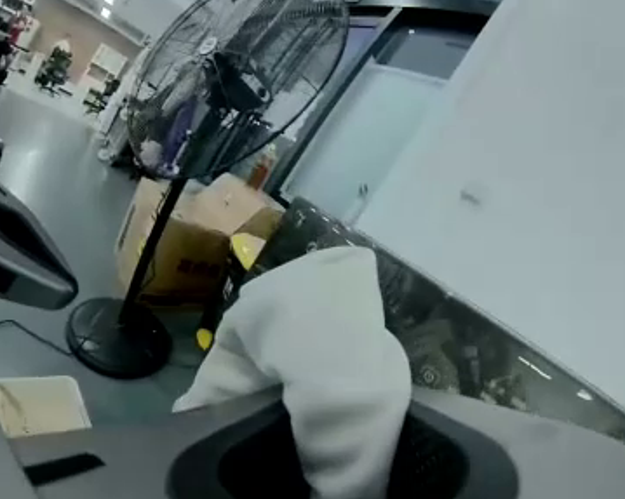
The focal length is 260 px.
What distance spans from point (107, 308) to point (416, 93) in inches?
82.86

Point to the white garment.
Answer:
(321, 378)

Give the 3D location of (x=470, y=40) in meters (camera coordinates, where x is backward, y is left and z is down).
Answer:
(-1.400, -1.095, -1.538)

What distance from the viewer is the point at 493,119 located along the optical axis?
2.973 feet

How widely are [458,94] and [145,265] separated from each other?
1.49 metres

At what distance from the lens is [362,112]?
1.75 meters

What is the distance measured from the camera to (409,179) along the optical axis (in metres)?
1.07

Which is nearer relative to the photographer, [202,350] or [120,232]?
[202,350]

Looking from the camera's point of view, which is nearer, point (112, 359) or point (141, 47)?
point (112, 359)

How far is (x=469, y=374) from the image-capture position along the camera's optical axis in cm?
20.1

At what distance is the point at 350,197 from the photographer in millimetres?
1659

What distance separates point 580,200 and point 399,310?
100.2cm

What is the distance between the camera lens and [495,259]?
82.5cm

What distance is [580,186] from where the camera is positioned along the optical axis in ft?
2.20

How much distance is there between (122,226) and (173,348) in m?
0.76

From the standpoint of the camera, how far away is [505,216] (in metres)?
0.83

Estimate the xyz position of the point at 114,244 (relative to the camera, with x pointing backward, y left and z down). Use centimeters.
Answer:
(-147.5, 123.8, -3.4)

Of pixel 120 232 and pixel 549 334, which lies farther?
pixel 120 232
